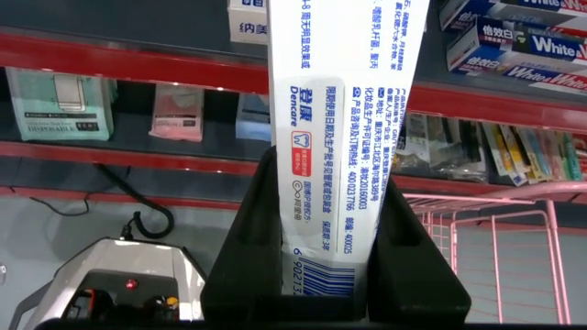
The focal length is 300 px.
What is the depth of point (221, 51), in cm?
31.7
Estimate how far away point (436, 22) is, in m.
0.381
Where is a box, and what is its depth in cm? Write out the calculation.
Location: (535, 55)
Opposite edges: (516, 77), (525, 26)
Apparent size = √((525 - 516)² + (77 - 26)²) = 52 px
True size ≈ 5.6 cm
Depth = focal length · true size / apparent size = 300 · 5.6 / 52 = 32.3 cm
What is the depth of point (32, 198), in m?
1.090
